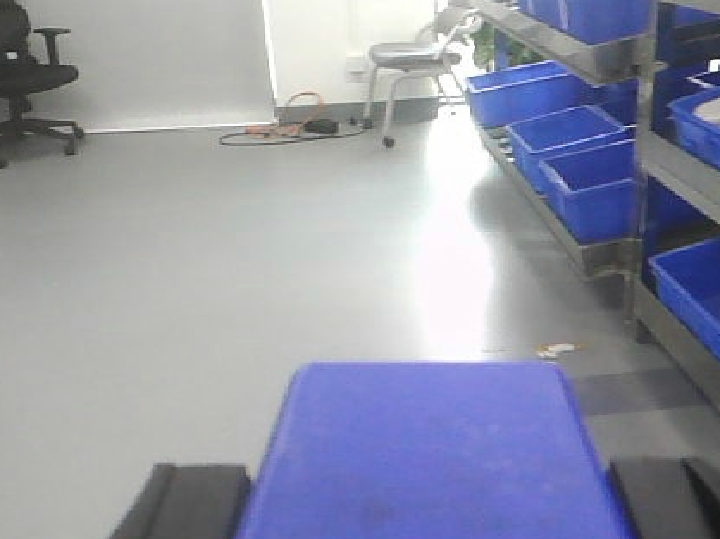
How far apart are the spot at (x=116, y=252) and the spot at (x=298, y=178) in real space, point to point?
Somewhere around 0.97 m.

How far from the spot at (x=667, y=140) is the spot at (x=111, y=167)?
2.84 m

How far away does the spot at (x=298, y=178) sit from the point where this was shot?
3.73 m, roughly.

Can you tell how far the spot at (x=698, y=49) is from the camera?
That's 1.98 m.

